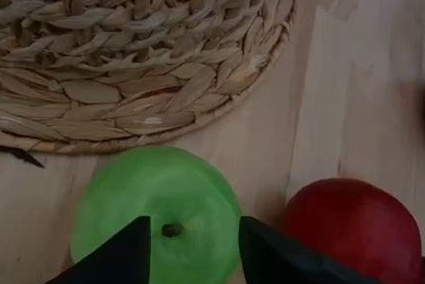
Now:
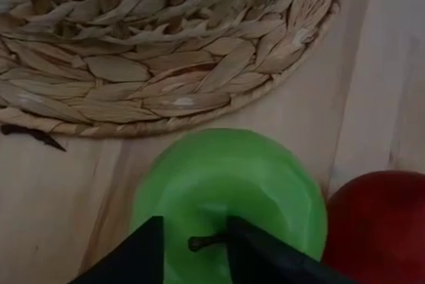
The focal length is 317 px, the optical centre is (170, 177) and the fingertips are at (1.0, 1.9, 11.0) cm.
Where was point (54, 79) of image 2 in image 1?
[32, 102]
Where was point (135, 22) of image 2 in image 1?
[107, 53]
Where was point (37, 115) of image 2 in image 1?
[17, 135]
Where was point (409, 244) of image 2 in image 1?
[350, 241]
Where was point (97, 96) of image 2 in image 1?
[73, 116]
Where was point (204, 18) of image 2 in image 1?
[169, 47]
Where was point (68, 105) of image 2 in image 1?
[46, 125]
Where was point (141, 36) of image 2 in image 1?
[113, 64]
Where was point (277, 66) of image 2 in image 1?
[235, 88]
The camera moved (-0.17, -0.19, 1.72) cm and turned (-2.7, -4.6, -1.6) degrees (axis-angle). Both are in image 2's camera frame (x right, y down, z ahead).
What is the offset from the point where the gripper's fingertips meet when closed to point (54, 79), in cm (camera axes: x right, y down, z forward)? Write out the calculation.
Same point in image 1: (32, 102)
Lens distortion: small
Corrected for the turn = (32, 102) rotated by (2.7, 4.6, 1.6) degrees = (62, 85)
Shift in x = 62 − 54 = 8 px, too small to triangulate
Estimated depth ≈ 15.8 cm
Right of the camera = (x − centre x) × depth / focal length = (54 − 170) × 15.8 / 317 = -5.8 cm
Down from the camera = (y − centre y) × depth / focal length = (79 − 177) × 15.8 / 317 = -4.9 cm
From the fingertips = (right, down, depth) − fingertips = (-5.8, -4.9, 15.8) − (1.0, 1.9, 11.0) = (-6.8, -6.8, 4.8) cm
Is that point where the fingertips would close? no
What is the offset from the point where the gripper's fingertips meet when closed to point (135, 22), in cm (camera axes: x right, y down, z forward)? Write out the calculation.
Same point in image 1: (107, 53)
Lens distortion: small
Corrected for the turn = (107, 53) rotated by (2.7, 4.6, 1.6) degrees = (136, 36)
Shift in y = 36 − 22 = 14 px
Pixels from centre = 36 − 177 = -141 px
Depth = (focal length × move down − pixels from centre × move ahead) / shift = (317 × (-0.19) − (-141) × 1.72) / 14 = (-60.23 − (-242.52)) / 14 = 182.29 / 14 = 13.0 cm
Right of the camera = (x − centre x) × depth / focal length = (135 − 170) × 13.0 / 317 = -1.4 cm
Down from the camera = (y − centre y) × depth / focal length = (22 − 177) × 13.0 / 317 = -6.4 cm
From the fingertips = (right, down, depth) − fingertips = (-1.4, -6.4, 13.0) − (1.0, 1.9, 11.0) = (-2.4, -8.3, 2.0) cm
Is that point where the fingertips would close? no
